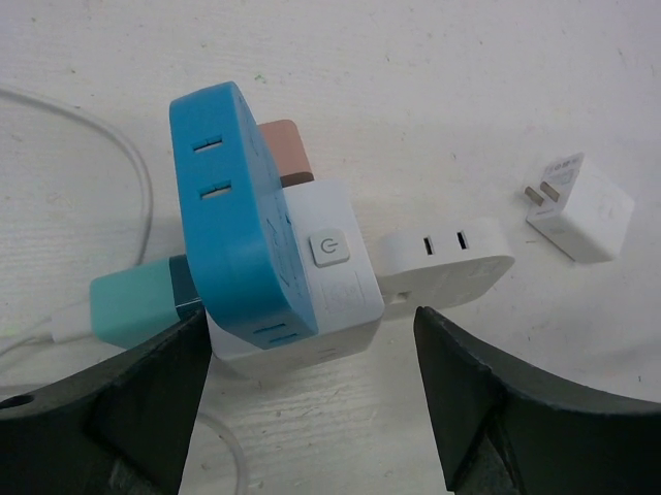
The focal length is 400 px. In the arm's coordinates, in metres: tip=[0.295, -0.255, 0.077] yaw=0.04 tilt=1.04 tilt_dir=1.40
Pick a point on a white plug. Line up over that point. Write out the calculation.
White plug: pixel (581, 211)
Where the gripper would land: (314, 317)
Offset right in the picture ≈ 0.191 m
Offset up in the picture ≈ 0.066 m
Picture right, in the arm's axes = (cos(yaw), sin(yaw)) = (cos(0.04), sin(0.04)) = (0.999, 0.040)
Picture up, in the arm's axes = (-sin(yaw), cos(yaw)) = (-0.040, 0.999)
Move = offset right · picture right + offset up · picture up = 0.191 · (0.999, 0.040) + 0.066 · (-0.040, 0.999) = (0.188, 0.074) m
New position = tip + move = (0.295, -0.255) + (0.188, 0.074) = (0.483, -0.181) m
Length of the move = √(0.188² + 0.074²) = 0.202 m
Lined up before moving (within 0.02 m)? 0.202 ≥ 0.02, so no
